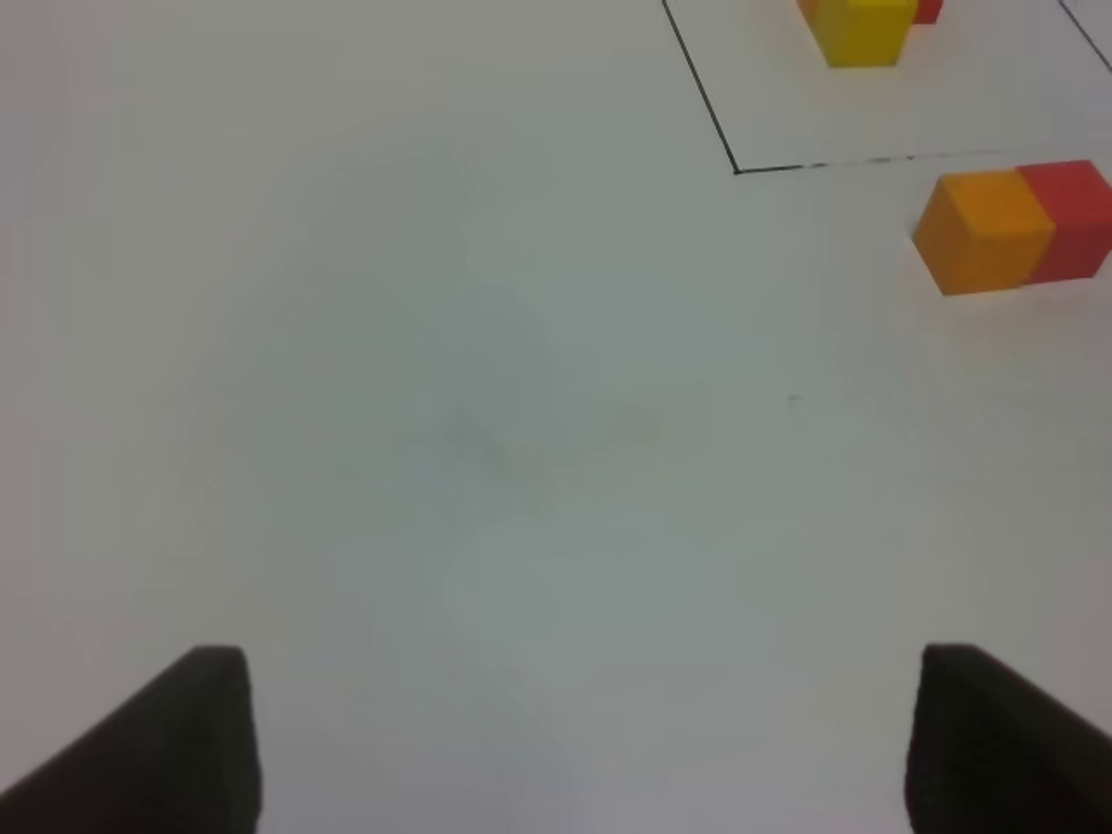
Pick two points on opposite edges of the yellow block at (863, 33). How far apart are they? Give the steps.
True size ≈ 4.9 cm
Endpoints: (815, 33), (907, 33)
Size in pixels = 907 - 815 = 92 px
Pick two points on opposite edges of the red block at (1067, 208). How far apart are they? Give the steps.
True size ≈ 5.2 cm
Endpoints: (1063, 163), (1075, 277)
Size in pixels = √((1075 - 1063)² + (277 - 163)²) = 115 px
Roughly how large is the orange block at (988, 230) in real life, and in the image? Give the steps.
True size ≈ 6.1 cm
Endpoints: (914, 237), (1052, 225)
Size in pixels = √((1052 - 914)² + (237 - 225)²) = 139 px
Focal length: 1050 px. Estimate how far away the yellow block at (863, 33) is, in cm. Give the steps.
Depth = focal length · true size / size in pixels = 1050 · 4.9 / 92 = 55.9 cm
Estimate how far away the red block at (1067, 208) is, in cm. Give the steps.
Depth = focal length · true size / size in pixels = 1050 · 5.2 / 115 = 47.5 cm
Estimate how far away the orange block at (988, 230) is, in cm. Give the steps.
Depth = focal length · true size / size in pixels = 1050 · 6.1 / 139 = 46.1 cm
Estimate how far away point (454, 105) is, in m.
0.554
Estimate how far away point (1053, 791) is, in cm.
9.3
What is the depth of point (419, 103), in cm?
55.4
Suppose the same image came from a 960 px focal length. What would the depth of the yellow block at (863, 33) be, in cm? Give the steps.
Depth = focal length · true size / size in pixels = 960 · 4.9 / 92 = 51.1 cm
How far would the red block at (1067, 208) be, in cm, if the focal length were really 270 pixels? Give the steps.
Depth = focal length · true size / size in pixels = 270 · 5.2 / 115 = 12.2 cm
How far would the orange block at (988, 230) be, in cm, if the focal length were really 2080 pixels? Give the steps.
Depth = focal length · true size / size in pixels = 2080 · 6.1 / 139 = 91.3 cm
